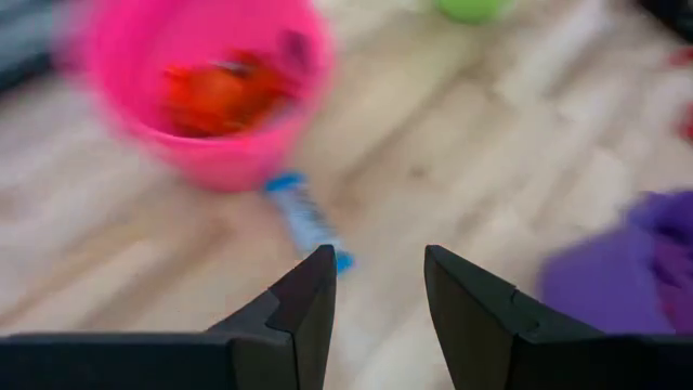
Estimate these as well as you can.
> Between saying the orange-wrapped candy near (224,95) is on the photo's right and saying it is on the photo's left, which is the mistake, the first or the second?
the first
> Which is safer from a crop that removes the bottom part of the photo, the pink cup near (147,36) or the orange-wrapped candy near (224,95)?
the pink cup
